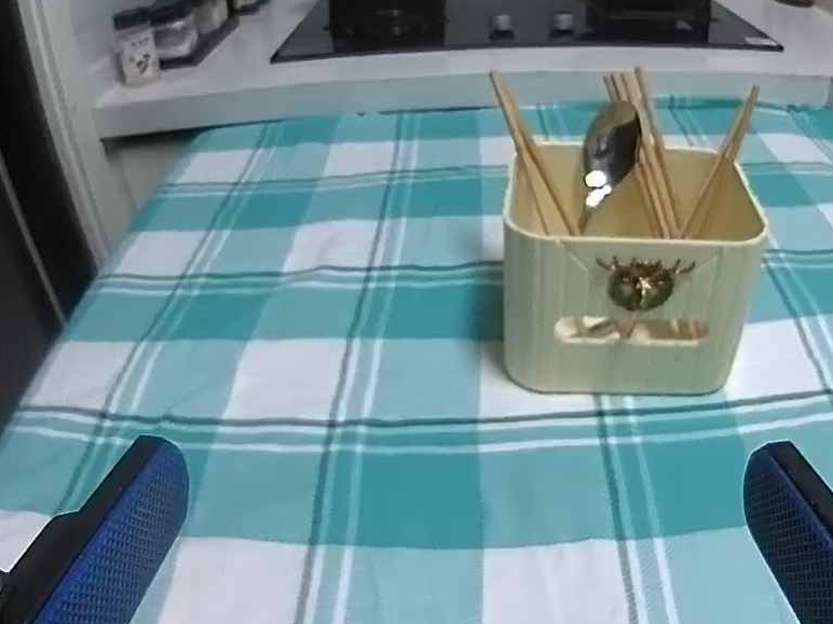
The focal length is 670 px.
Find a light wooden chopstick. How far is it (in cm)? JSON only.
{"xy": [739, 127], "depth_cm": 43.6}
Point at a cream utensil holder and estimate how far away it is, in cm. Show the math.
Location: (572, 293)
Endpoints: (504, 272), (755, 286)
Apparent size = √((755 - 504)² + (286 - 272)²) = 251 px
Actual size ≈ 15.3 cm
Depth = focal length · actual size / apparent size = 670 · 15.3 / 251 = 40.8 cm
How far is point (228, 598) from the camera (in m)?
0.310
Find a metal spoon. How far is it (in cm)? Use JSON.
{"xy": [614, 137], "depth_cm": 44.4}
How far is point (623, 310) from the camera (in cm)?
38.6
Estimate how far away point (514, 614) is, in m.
0.303
